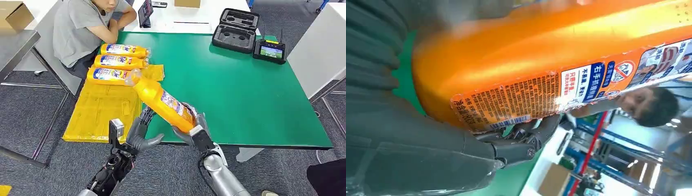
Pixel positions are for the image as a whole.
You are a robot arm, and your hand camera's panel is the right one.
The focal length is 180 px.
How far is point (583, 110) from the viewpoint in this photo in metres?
1.058

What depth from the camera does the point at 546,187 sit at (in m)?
1.139

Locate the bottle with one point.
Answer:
[542, 53]

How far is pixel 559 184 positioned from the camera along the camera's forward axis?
1126mm
